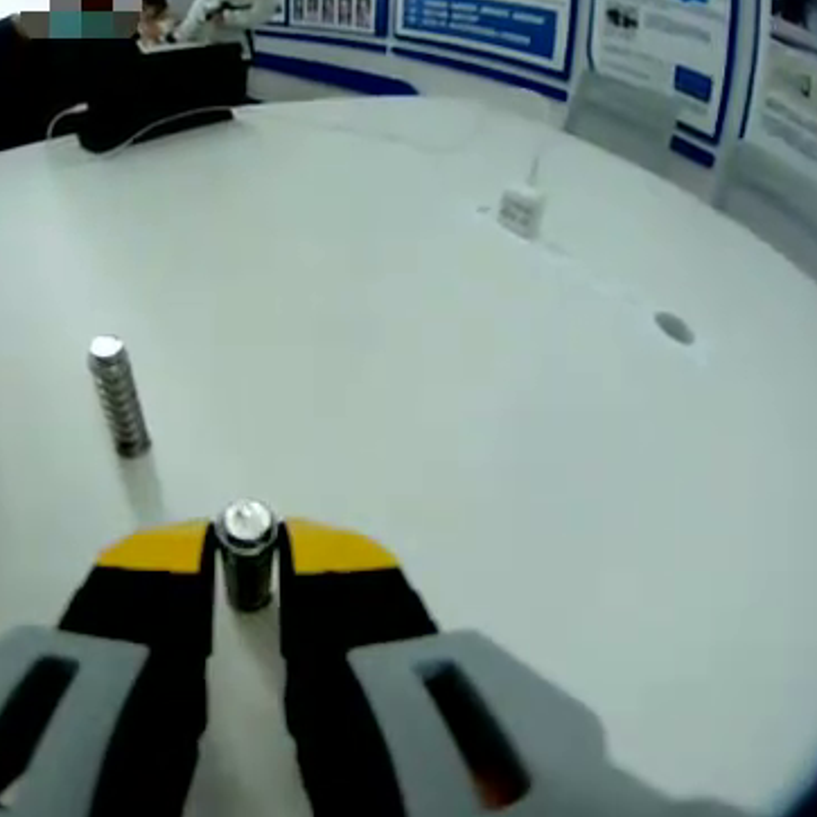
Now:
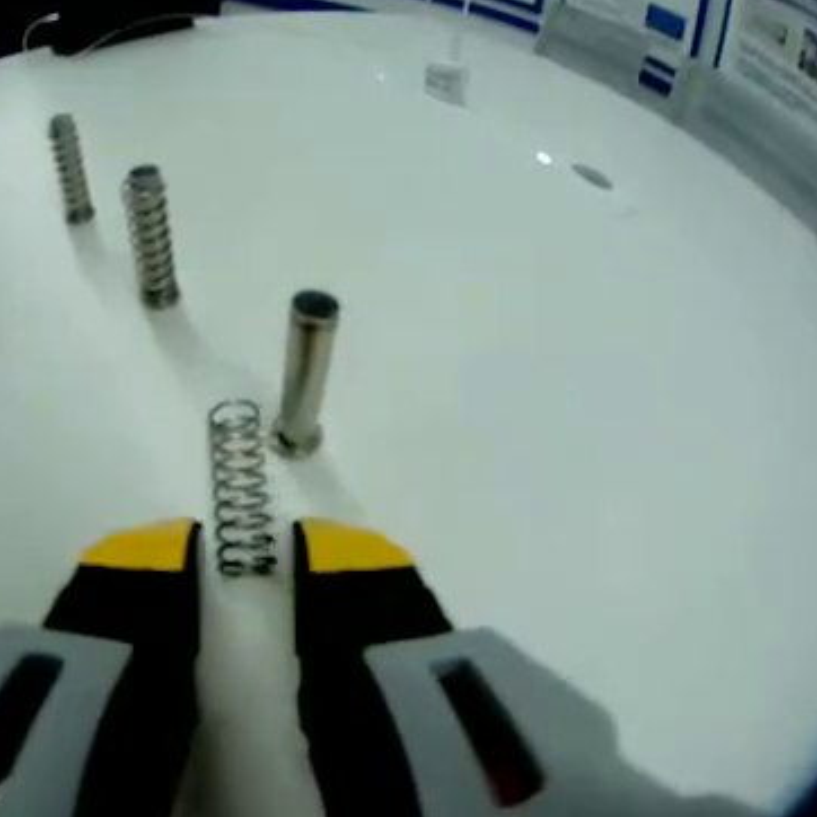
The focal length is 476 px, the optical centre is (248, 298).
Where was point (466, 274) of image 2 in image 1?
[572, 516]
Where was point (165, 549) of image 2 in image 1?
on the gripper
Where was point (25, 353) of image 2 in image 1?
hidden
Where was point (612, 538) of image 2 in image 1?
out of view
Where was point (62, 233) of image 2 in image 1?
[111, 469]
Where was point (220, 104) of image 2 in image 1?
[279, 251]
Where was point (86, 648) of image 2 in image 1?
on the gripper
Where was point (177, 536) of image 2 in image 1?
on the gripper
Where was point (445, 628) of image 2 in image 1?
on the gripper
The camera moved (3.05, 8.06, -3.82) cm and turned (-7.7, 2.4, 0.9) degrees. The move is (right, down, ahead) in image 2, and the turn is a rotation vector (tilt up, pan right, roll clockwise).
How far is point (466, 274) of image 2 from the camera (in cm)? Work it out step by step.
Same point in image 1: (572, 516)
Lens distortion: too large to triangulate
Estimated depth ≈ 20.7 cm
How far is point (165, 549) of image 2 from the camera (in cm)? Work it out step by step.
Same point in image 1: it moves with the camera, so can't triangulate
Estimated depth ≈ 8.9 cm
